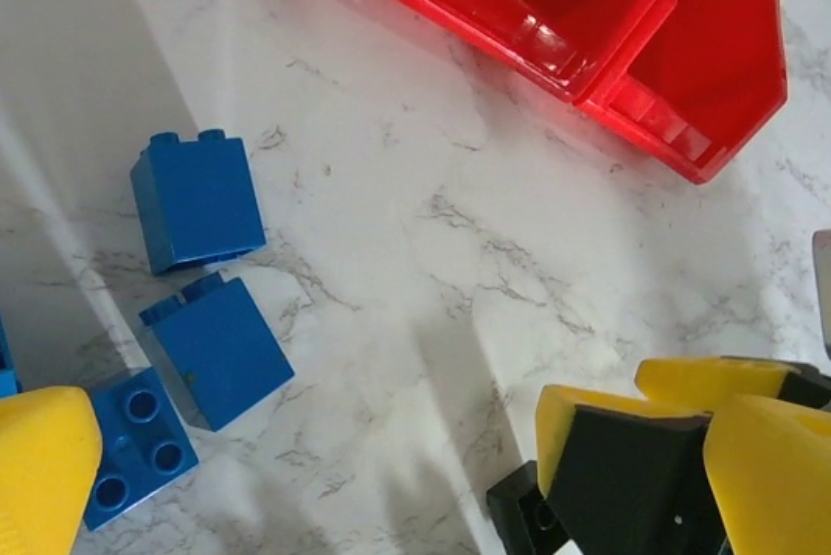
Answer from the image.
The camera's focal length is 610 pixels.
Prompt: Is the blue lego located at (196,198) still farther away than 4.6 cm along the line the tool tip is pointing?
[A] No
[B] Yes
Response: B

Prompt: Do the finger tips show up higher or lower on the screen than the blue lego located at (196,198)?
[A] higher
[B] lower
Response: B

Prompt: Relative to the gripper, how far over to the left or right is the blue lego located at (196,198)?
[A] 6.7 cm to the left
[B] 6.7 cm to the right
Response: A

